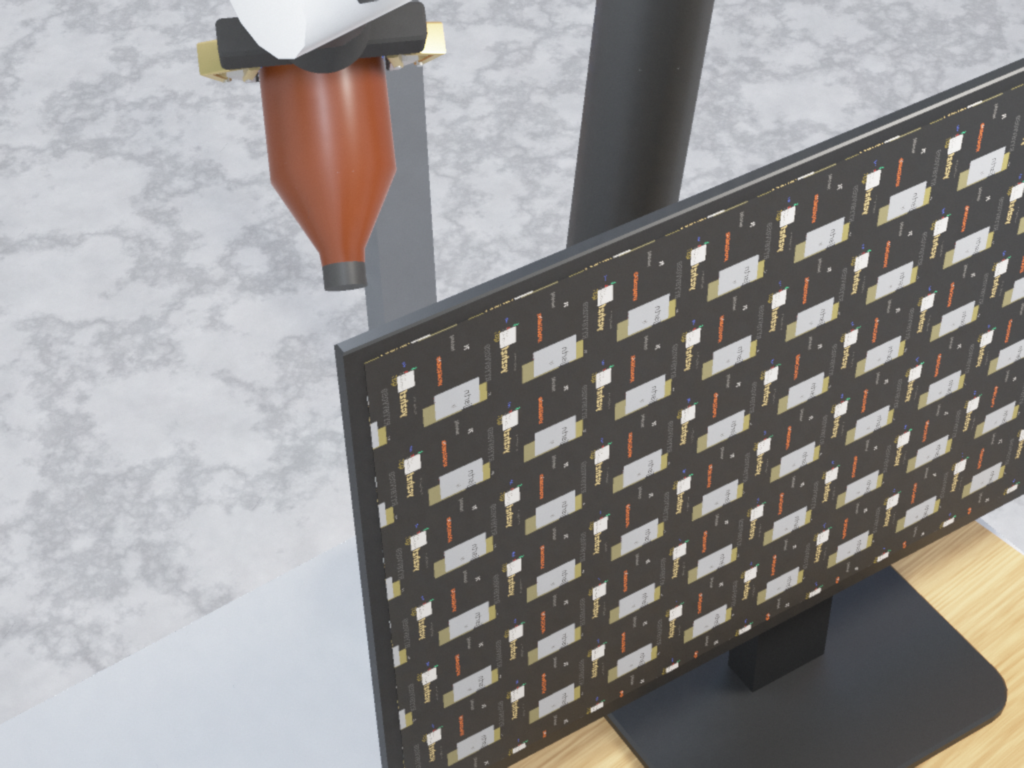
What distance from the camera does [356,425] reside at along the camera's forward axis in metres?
0.81

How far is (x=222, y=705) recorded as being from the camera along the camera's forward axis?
117.2 cm

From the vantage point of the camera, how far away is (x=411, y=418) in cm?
82.1

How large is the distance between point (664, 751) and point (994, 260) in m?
0.35

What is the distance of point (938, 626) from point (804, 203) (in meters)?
0.41

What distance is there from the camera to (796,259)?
2.960 feet

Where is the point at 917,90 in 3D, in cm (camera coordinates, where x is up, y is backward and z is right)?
(48.1, -313.7, 66.5)

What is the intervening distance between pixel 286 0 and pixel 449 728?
16.11 inches

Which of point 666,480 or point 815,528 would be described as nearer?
point 666,480

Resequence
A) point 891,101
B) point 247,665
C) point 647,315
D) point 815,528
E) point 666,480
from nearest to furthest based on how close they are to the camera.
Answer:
point 647,315 → point 666,480 → point 815,528 → point 247,665 → point 891,101

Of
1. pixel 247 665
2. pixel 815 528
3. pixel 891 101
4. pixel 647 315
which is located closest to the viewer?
pixel 647 315

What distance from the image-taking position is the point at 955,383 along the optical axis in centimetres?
105.0

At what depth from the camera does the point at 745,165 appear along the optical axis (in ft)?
9.84

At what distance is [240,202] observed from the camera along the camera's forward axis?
295.7 centimetres

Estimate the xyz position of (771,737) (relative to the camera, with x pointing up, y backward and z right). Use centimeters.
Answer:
(-21.0, -113.5, 15.4)

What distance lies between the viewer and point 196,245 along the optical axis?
2.88 m

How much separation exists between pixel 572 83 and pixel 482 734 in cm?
227.5

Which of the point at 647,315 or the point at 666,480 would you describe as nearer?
the point at 647,315

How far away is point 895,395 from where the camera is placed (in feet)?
3.36

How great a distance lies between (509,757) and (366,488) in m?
0.26

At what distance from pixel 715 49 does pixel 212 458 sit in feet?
3.95

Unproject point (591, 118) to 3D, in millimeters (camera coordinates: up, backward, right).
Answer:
(147, -1059, 44)
